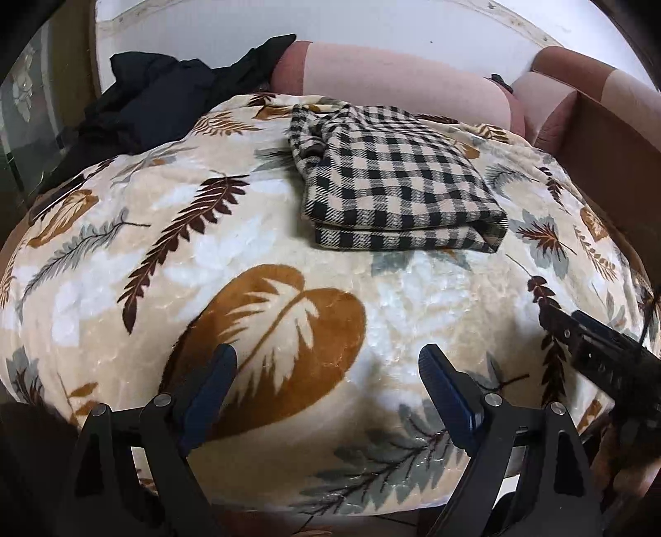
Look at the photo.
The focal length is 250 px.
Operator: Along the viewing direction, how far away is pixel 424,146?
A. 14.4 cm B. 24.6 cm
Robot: B
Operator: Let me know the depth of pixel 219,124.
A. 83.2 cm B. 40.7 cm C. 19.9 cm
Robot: B
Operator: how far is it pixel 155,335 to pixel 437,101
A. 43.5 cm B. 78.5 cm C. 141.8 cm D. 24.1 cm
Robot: B
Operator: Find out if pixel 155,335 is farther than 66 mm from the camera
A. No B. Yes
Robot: B
